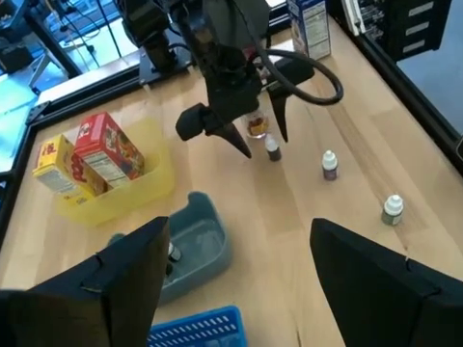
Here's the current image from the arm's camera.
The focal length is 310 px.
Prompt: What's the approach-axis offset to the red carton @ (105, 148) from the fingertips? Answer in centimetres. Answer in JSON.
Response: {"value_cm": 33.6}

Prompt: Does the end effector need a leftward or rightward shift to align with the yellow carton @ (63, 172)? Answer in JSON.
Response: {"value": "left"}

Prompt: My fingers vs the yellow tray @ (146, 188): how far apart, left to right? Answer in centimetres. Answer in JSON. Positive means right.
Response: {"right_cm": -10.8}

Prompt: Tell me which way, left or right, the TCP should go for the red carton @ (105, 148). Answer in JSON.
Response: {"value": "left"}

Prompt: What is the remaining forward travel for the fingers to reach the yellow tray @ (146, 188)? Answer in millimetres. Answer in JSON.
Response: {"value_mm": 338}

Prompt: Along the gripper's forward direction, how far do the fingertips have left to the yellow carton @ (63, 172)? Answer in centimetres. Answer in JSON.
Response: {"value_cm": 32.8}

